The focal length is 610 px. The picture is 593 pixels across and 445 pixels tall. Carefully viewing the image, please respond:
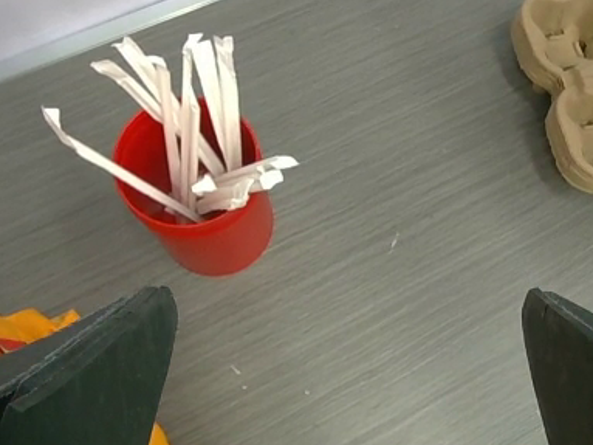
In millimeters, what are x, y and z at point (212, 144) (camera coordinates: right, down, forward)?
(-67, -64, 510)

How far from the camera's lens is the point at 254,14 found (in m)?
0.669

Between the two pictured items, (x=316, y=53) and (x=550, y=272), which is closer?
(x=550, y=272)

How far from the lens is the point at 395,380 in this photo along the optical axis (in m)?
0.544

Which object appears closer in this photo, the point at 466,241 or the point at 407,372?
the point at 407,372

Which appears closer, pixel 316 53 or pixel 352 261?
pixel 352 261

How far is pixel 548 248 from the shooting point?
1.888 feet

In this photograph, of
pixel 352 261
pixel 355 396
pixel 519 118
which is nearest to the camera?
pixel 355 396

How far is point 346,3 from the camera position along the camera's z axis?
2.198ft

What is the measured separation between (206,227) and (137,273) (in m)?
0.171

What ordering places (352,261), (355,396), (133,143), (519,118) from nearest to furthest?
(133,143)
(355,396)
(352,261)
(519,118)

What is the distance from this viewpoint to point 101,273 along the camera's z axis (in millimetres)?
585

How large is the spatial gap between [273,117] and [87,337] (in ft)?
1.757

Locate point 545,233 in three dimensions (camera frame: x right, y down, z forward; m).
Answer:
(0.247, 0.011, 0.581)

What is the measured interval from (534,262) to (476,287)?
2.56 inches

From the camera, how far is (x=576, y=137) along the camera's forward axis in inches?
21.18

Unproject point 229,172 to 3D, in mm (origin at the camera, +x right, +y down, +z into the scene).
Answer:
(-50, -38, 474)

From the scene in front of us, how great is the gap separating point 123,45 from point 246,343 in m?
0.277

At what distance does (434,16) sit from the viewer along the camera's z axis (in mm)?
662

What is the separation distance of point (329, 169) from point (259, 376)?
20.9cm

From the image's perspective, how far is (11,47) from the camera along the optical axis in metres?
0.663

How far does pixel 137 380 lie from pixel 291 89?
541mm

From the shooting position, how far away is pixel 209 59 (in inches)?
16.68
